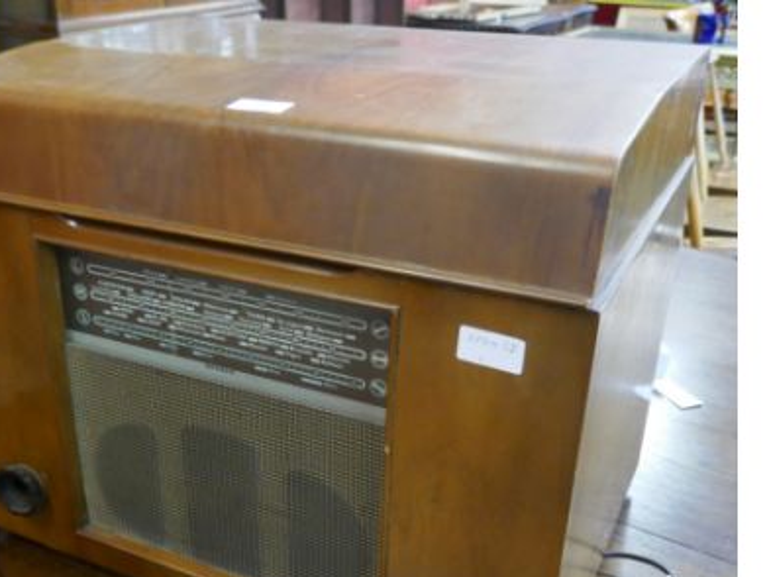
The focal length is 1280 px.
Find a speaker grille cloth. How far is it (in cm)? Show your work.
Position in the image: (232, 477)
Edge pixels: (71, 395), (377, 552)
Apparent size = √((377 − 71)² + (552 − 395)²) = 344 px
Real size ≈ 24.9 cm
Distance = focal length × real size / apparent size = 1280 × 24.9 / 344 = 92.7 cm
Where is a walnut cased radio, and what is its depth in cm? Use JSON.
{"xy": [316, 320], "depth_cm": 82.6}
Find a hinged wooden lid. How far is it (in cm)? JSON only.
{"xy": [340, 142], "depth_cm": 76.9}
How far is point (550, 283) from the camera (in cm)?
73.3
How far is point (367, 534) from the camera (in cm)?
88.1
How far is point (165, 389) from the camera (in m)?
0.921
